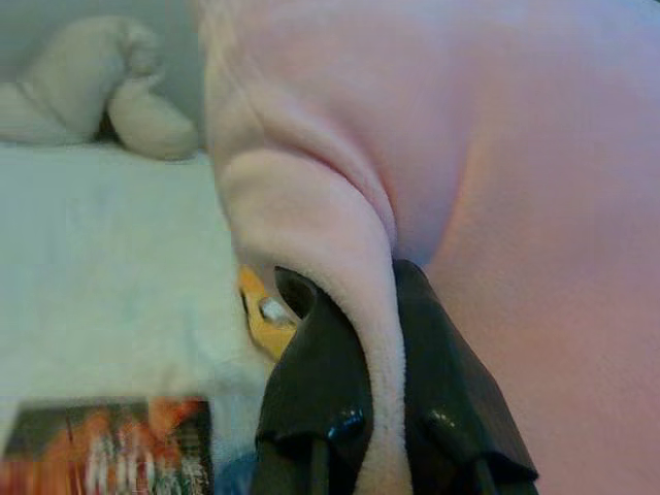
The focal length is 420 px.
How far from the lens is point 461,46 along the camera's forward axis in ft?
0.343

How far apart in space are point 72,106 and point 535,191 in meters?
1.139

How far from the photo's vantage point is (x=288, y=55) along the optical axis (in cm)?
10.3

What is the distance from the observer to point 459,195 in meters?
0.100

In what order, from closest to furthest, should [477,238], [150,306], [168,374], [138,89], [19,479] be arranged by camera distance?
[477,238]
[19,479]
[168,374]
[150,306]
[138,89]

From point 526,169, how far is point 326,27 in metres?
0.059

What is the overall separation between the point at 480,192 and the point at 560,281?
2.7 cm

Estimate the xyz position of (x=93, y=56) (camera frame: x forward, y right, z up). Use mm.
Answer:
(965, -553, 447)

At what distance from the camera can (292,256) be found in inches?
3.01

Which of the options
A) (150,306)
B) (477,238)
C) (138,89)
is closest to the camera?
(477,238)

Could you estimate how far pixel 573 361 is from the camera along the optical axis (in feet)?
0.296

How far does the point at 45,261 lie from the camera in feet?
1.857

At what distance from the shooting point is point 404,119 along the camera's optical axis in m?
0.097

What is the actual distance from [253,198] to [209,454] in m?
0.316

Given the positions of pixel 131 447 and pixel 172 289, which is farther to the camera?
pixel 172 289

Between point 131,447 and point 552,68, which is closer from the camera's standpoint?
point 552,68

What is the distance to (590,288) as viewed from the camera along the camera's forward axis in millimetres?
95

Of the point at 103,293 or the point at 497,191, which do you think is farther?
the point at 103,293

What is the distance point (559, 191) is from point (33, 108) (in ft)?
3.771

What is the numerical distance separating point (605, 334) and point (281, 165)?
0.080 meters

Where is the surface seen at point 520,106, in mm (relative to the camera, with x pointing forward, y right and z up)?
(105, 46, 36)

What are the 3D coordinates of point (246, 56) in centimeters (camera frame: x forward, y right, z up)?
(10.7, -2.2, 4.9)

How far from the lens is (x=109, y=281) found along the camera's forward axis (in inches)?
21.88
